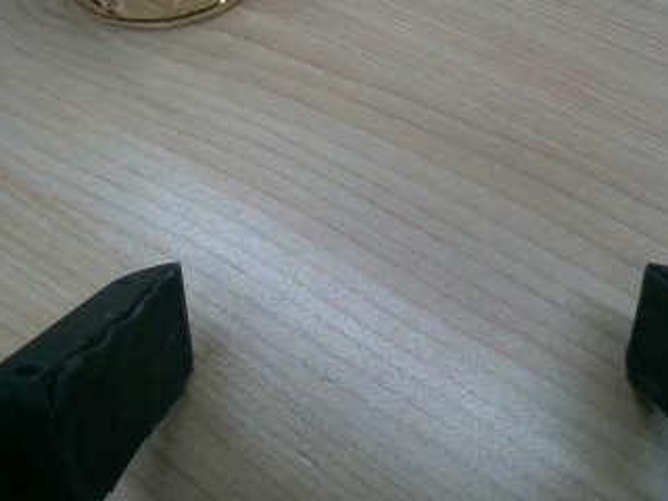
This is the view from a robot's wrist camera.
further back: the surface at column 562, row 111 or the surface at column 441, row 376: The surface at column 562, row 111
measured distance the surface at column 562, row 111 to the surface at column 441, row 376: 8 centimeters
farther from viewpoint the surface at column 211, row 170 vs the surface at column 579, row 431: The surface at column 211, row 170
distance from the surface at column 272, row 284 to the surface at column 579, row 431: 7 centimeters
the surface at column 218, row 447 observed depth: 9 centimeters
